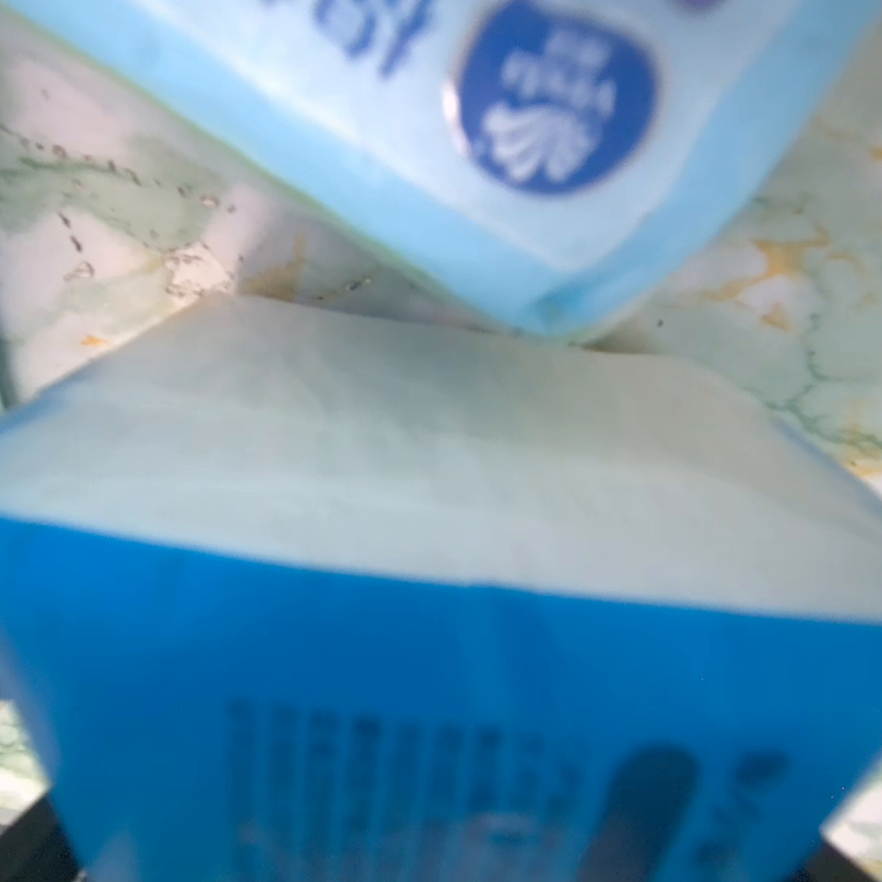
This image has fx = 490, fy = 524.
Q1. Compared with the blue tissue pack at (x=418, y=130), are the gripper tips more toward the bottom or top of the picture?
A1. bottom

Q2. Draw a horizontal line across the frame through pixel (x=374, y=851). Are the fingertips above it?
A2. yes

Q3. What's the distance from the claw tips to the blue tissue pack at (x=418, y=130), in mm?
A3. 92mm

